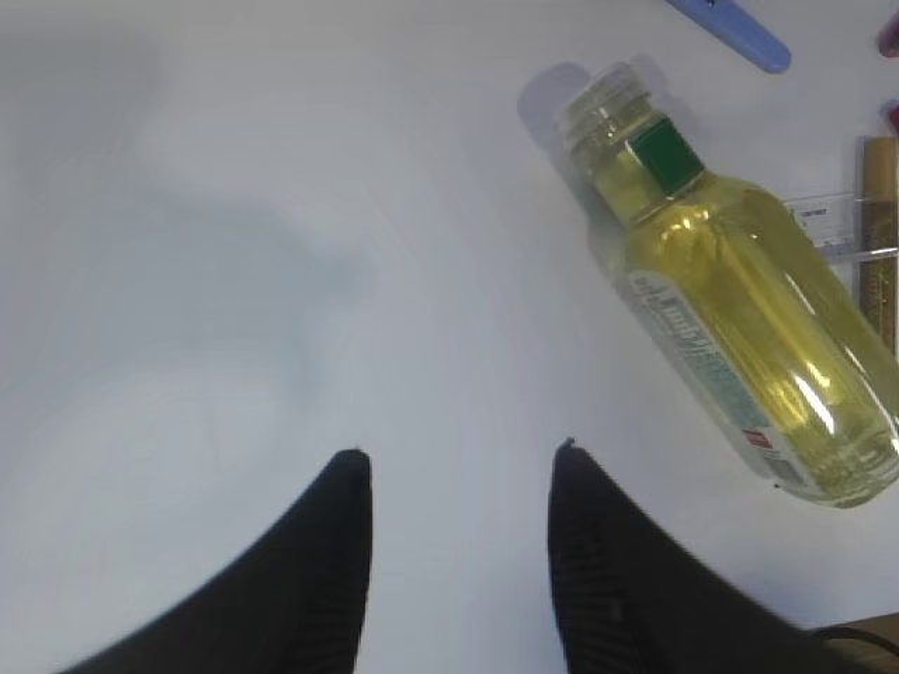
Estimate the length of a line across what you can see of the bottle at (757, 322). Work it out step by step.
Physical size ≈ 19.9 cm
Edges: (586, 90), (882, 491)
Size in the image = sqrt((882 - 586)^2 + (491 - 90)^2) = 498 px
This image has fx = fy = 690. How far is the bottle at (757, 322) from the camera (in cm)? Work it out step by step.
Distance = focal length * physical size / size in the image = 690 * 19.9 / 498 = 27.6 cm
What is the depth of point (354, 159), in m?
0.323
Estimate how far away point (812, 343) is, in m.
0.271
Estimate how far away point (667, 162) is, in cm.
28.5
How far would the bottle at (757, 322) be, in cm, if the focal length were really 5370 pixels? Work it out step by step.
Distance = focal length * physical size / size in the image = 5370 * 19.9 / 498 = 214.6 cm
